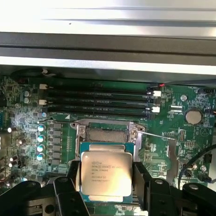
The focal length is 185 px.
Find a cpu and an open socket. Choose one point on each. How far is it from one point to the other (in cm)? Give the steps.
Cpu: pixel (105, 171), depth: about 14.0 cm
Open socket: pixel (104, 133), depth: about 25.5 cm
Gap in the image plane: about 1.9 cm
Depth gap = 25.5 - 14.0 = 11.5 cm
Distance = sqrt(gap in the image plane^2 + depth gap^2) = sqrt(1.9^2 + 11.5^2) = 11.7 cm
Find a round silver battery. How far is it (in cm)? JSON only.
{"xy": [193, 116], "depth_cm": 24.6}
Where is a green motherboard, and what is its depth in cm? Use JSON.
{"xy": [173, 126], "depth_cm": 25.4}
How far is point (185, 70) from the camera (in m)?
0.10
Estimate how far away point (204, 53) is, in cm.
9.9
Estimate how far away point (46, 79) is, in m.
0.26
